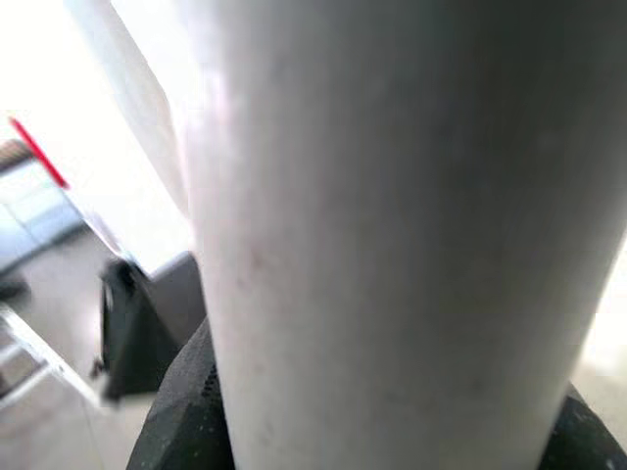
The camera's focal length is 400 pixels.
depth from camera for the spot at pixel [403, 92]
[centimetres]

3.7 centimetres

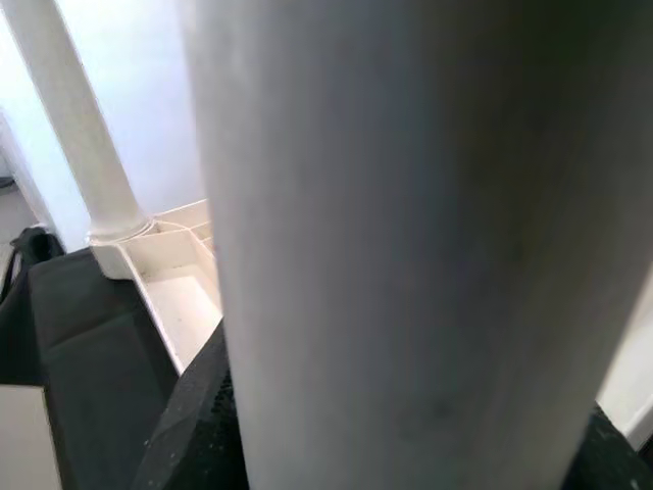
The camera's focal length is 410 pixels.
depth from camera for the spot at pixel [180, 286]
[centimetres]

37.6 centimetres

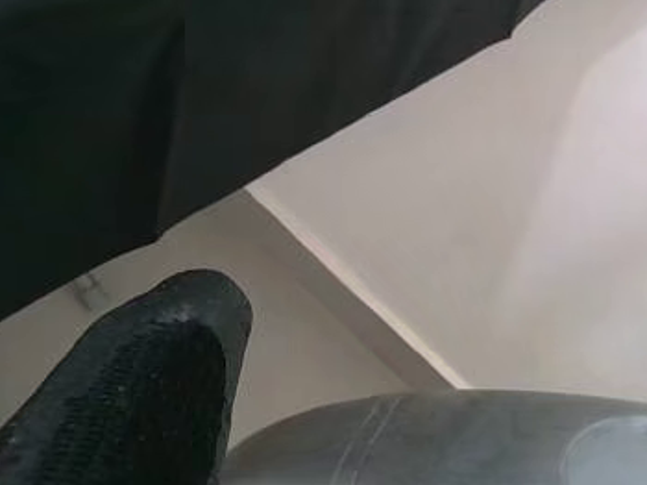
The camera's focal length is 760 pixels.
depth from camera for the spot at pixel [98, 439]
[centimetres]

7.2 centimetres

